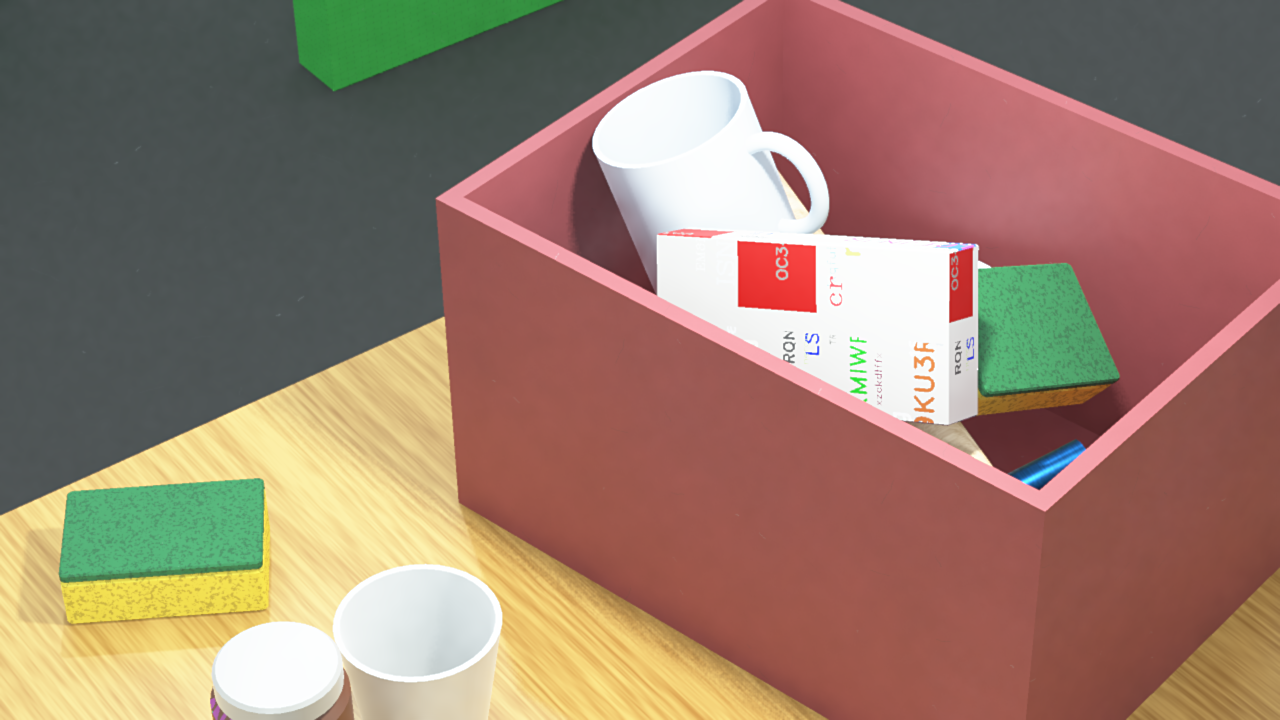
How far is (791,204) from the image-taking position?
1.69 m

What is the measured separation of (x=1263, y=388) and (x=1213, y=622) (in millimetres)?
157

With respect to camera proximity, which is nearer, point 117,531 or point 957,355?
point 957,355

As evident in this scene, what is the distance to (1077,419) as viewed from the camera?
68.84 inches

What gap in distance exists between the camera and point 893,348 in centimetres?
149.9

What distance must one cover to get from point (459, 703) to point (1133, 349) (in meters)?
0.46

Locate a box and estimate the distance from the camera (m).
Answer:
(841, 310), 1.513 m

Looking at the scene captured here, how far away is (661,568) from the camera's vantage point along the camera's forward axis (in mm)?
1602

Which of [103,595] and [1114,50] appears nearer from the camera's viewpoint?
[103,595]

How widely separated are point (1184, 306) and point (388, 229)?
177.2 cm

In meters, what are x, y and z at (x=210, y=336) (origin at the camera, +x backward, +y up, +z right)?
(-3.158, 0.026, -0.469)

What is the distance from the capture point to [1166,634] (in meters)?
1.56

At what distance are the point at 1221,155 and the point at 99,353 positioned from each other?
4.313 ft

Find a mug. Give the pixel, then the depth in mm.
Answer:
(705,174), 1579 mm

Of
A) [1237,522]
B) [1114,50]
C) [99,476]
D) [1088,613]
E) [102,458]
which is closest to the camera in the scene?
[1088,613]

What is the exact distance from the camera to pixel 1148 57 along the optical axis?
140.23 inches

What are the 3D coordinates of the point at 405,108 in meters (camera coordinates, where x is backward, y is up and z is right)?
(-3.502, 0.304, -0.284)

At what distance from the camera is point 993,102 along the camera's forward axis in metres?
1.67

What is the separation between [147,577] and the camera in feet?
5.30
